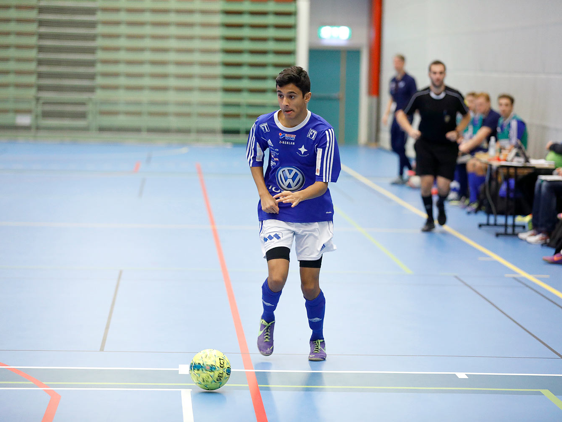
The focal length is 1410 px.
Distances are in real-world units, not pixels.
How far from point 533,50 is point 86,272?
11.4 meters

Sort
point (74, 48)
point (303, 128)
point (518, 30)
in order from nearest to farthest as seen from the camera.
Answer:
point (303, 128) < point (518, 30) < point (74, 48)

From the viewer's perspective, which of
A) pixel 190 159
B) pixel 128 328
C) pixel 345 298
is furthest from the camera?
pixel 190 159

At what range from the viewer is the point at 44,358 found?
359 inches

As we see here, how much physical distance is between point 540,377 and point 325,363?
140 centimetres

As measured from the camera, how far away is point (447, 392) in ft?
27.9

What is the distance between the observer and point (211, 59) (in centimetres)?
4111

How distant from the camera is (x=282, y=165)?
28.9 ft

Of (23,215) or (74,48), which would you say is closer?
(23,215)

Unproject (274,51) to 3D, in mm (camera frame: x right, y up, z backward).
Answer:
(-199, 4717, -41565)

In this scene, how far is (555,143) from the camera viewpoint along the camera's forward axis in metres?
18.8

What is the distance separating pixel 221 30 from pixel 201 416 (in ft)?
112

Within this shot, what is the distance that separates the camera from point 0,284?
491 inches

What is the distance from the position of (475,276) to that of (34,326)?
535 cm

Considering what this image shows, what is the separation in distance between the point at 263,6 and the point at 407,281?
28225 millimetres

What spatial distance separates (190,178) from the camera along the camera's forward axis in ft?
87.6

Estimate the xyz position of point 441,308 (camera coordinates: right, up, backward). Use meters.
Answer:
(1.37, -0.83, -11.98)

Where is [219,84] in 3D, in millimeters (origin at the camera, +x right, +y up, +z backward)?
(-1806, 3717, -41265)

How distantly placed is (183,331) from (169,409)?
2663mm

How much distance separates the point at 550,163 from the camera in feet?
61.4

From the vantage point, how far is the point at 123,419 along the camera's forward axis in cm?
748

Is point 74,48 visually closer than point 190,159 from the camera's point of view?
No

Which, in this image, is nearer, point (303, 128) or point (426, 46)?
point (303, 128)
